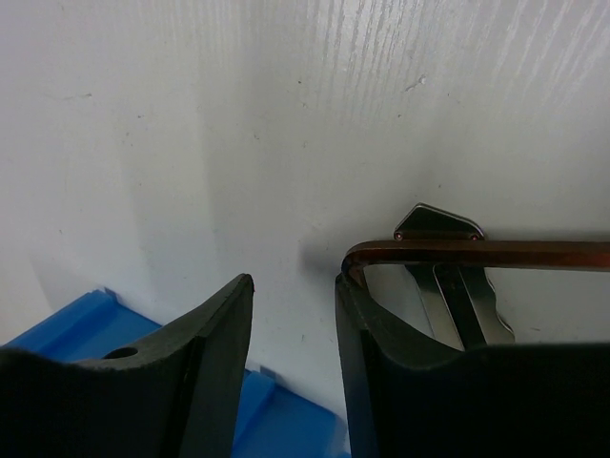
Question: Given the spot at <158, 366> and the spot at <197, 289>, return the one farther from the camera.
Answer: The spot at <197, 289>.

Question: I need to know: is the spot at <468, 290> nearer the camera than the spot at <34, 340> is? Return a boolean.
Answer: True

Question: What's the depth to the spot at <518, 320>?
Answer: Roughly 136 mm.

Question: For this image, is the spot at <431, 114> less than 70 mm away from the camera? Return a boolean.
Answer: False

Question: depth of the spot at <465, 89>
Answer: Roughly 109 mm.

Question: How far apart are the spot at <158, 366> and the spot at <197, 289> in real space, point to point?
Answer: Roughly 163 mm.

